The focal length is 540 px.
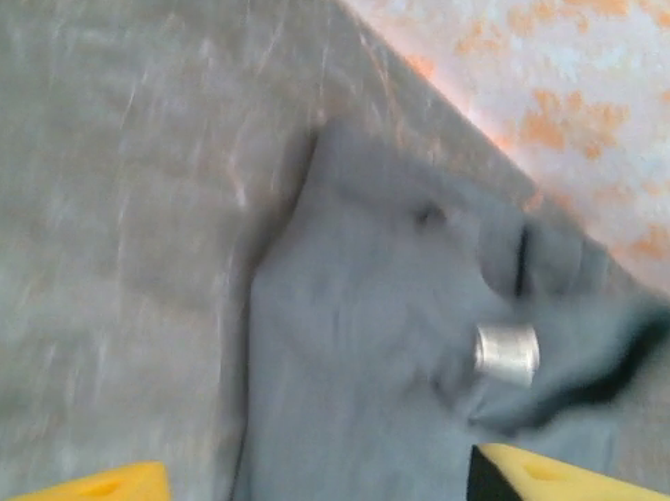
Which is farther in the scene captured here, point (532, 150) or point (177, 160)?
point (532, 150)

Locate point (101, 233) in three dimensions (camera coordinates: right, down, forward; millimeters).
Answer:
(-75, -6, 170)

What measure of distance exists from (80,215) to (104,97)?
3.9 cm

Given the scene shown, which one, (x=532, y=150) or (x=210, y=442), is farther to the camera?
(x=532, y=150)

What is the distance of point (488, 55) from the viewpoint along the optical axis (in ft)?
0.84

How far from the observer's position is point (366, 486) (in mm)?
232

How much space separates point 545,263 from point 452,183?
0.09m

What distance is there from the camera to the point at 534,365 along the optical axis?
254 millimetres

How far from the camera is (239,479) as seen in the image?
197 millimetres

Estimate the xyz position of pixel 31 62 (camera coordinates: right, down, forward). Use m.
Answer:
(-0.091, -0.057, 0.160)

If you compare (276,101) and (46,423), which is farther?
(276,101)

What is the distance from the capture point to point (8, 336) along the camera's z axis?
0.15 metres

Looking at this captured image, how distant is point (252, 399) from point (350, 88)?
0.14 m

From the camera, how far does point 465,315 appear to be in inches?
10.59

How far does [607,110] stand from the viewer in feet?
0.88

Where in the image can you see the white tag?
[506, 353]

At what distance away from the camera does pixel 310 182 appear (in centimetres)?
22.4

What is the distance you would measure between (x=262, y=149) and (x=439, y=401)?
14.1 cm
